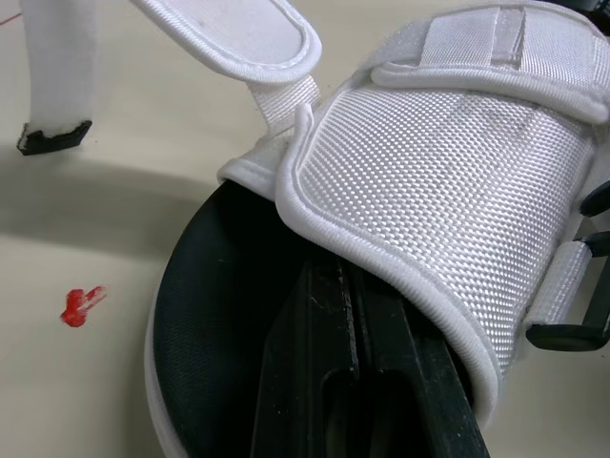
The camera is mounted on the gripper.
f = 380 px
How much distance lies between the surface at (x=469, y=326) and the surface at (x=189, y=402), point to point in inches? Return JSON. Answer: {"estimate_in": 2.4}
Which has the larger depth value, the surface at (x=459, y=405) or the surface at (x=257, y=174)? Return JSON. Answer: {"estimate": "surface at (x=257, y=174)"}
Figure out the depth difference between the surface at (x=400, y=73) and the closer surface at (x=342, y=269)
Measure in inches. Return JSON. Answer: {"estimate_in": 1.1}
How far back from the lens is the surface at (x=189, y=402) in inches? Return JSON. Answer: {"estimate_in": 3.2}
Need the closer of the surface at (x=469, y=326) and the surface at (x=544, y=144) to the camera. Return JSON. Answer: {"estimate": "surface at (x=469, y=326)"}
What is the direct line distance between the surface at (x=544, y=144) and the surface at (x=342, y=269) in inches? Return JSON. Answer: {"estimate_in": 2.5}
